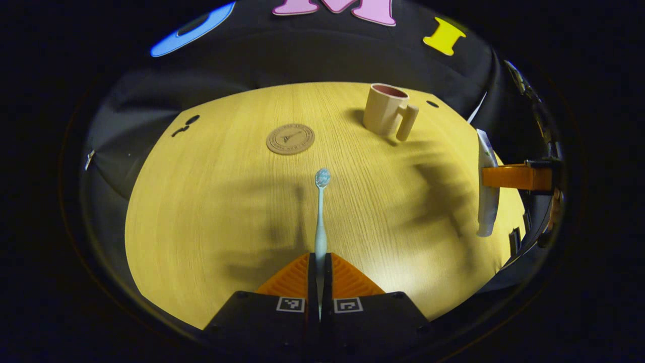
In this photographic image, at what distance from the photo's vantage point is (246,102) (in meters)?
0.373

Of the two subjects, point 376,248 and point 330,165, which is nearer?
point 376,248

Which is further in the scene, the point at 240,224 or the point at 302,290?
the point at 240,224

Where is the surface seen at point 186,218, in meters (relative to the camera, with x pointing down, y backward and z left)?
(0.059, -0.179, 0.211)

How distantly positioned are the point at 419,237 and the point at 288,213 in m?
0.179

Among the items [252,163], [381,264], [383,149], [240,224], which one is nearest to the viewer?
[381,264]

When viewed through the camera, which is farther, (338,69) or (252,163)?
(338,69)

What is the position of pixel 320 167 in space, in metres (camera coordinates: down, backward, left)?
(-0.030, -0.241, 0.003)

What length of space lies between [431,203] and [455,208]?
5.7cm

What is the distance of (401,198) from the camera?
21.3 cm

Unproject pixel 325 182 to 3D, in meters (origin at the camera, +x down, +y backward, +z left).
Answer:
(-0.003, -0.168, -0.004)

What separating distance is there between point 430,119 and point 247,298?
55.3 cm

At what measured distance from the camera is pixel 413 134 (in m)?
0.304

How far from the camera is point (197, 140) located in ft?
0.914

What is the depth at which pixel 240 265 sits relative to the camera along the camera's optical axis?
15.3 centimetres

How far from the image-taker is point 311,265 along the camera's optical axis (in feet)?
0.361

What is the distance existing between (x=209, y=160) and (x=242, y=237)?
0.597 feet

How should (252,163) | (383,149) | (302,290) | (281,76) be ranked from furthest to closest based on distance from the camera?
(281,76), (383,149), (252,163), (302,290)

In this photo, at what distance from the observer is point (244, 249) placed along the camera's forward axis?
166mm

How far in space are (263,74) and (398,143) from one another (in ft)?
1.522

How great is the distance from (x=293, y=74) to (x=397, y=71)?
14.81 inches

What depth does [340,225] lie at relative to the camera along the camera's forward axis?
190 millimetres

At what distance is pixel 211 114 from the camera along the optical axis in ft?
1.128
